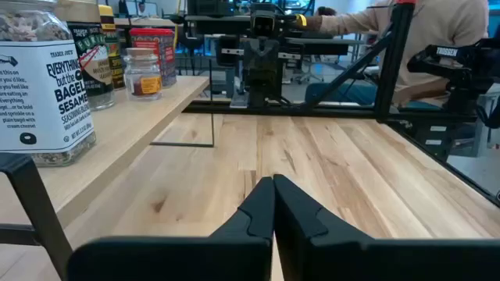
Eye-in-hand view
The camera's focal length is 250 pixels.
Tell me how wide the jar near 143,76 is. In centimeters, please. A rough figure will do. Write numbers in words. Four centimetres
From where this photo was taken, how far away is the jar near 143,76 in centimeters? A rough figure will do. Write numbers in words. Thirty centimetres
